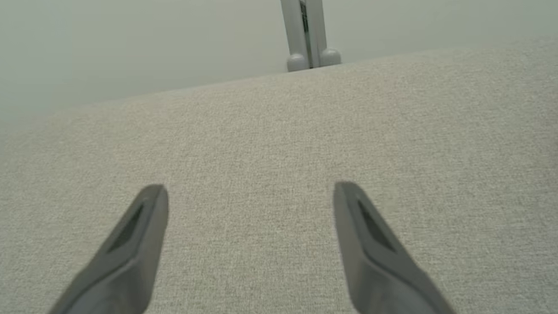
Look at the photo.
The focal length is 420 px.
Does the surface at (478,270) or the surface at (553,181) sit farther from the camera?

the surface at (553,181)

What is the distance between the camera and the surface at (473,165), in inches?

12.6 in

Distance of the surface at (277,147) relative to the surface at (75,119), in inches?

11.9 in

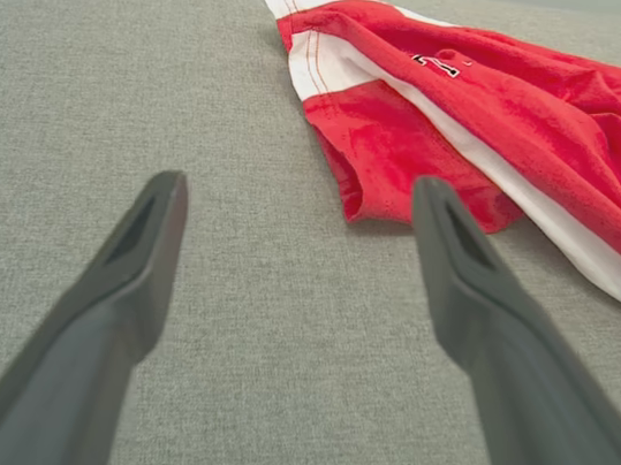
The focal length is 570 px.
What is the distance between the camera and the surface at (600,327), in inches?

11.0 in

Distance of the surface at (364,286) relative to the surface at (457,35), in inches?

6.5 in

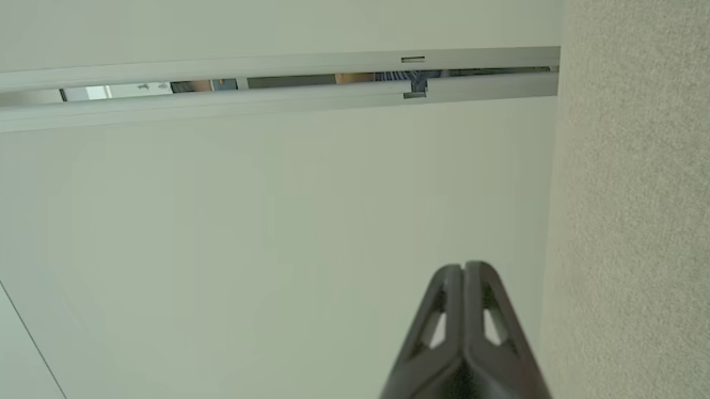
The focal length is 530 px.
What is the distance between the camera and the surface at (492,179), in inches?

34.6 in

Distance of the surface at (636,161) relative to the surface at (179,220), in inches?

32.9 in

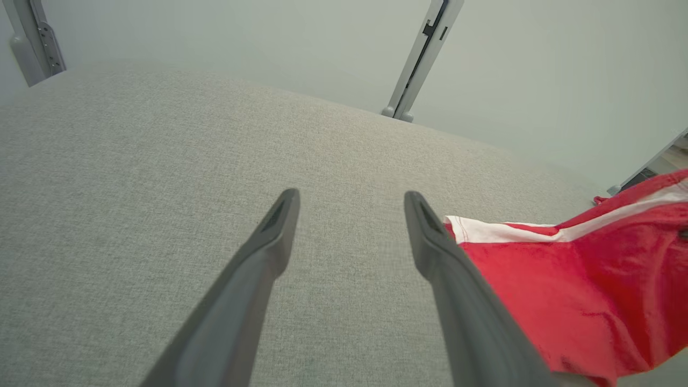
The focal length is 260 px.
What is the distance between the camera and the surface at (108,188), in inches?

8.5 in

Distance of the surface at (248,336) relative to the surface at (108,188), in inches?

9.3 in

